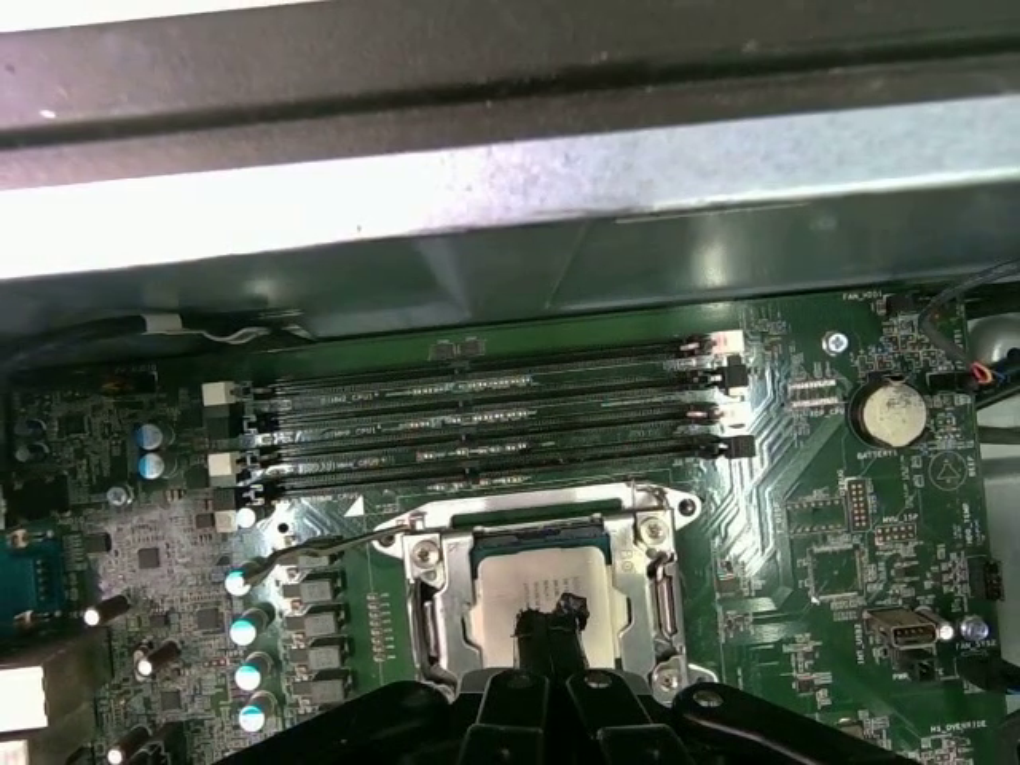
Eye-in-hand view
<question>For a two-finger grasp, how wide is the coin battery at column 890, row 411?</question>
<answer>around 2.3 cm</answer>
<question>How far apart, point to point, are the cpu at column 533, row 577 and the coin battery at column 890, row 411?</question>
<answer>around 12.2 cm</answer>
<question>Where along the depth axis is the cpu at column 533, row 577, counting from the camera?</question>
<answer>around 19.1 cm</answer>
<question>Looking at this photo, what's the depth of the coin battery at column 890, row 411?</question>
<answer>around 19.4 cm</answer>
